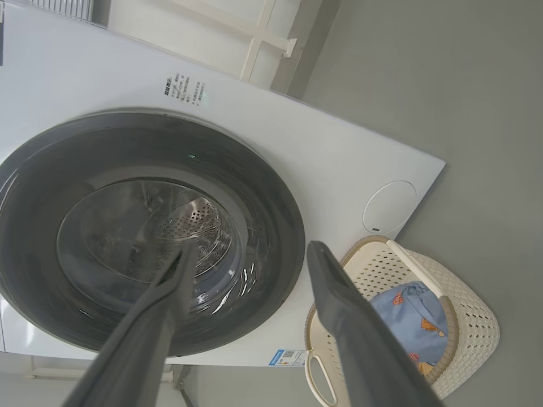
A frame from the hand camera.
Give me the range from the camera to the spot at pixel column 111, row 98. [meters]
0.341 m or so.
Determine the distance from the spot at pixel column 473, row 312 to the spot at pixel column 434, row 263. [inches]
The distance is about 3.5 in.
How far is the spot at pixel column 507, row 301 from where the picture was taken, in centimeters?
It's 40.5 cm away.
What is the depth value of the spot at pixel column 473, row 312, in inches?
I'd say 14.6 in.
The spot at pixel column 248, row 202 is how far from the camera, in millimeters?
That's 411 mm.
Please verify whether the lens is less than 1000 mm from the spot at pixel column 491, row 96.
Yes.
